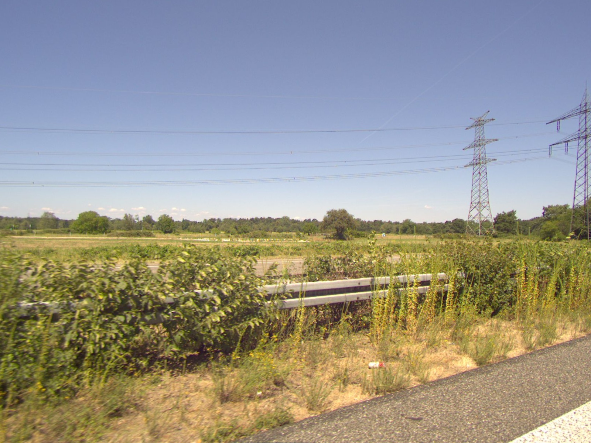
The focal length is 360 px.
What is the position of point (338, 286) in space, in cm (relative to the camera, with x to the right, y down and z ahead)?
(58, 85, 502)

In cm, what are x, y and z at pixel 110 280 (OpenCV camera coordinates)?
(-178, 54, 340)

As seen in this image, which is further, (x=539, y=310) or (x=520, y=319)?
(x=539, y=310)

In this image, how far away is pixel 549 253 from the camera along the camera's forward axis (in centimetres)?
809

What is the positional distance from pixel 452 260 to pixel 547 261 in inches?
100

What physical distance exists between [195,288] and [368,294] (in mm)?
2529

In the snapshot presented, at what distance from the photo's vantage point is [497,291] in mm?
6715

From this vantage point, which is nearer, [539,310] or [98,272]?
[98,272]

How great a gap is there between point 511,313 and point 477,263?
1125mm

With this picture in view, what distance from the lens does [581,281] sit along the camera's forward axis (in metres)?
7.66

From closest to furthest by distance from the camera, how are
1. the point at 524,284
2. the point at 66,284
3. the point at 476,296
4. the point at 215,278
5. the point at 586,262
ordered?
1. the point at 66,284
2. the point at 215,278
3. the point at 476,296
4. the point at 524,284
5. the point at 586,262

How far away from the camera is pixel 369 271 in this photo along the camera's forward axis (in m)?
5.30

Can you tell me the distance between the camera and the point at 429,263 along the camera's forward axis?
249 inches

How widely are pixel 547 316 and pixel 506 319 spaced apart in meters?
0.85

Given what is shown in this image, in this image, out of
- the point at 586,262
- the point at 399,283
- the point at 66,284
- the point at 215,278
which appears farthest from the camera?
the point at 586,262

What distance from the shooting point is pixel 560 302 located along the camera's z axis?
6826 millimetres

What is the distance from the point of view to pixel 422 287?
5870 millimetres

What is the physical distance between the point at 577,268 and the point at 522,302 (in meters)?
2.29

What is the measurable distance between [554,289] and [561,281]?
0.20m

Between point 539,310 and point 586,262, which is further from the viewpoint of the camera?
point 586,262

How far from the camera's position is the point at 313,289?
4.76 meters

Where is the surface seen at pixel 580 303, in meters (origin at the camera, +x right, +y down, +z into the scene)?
(5.53, 1.53, 7.35)

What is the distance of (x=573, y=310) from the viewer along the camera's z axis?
6.50 meters
